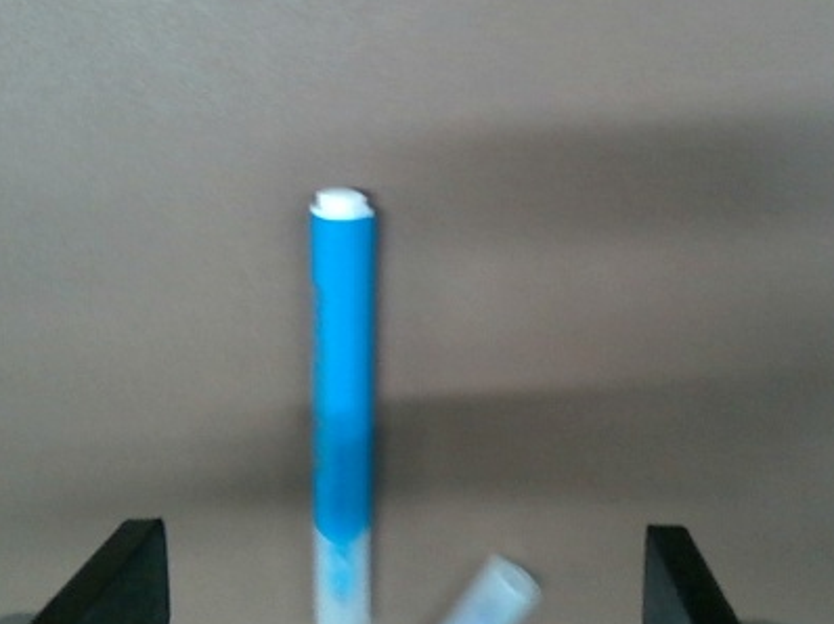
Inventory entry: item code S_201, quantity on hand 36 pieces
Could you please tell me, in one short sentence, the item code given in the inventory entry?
The item code is S_201.
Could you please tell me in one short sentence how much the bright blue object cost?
I'm sorry, but the photo doesn't show what it cost.
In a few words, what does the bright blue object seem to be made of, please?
It seems to be plastic.
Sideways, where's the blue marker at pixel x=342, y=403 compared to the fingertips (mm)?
left: 23 mm
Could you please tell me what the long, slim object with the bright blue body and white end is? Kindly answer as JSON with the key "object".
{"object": "marker"}
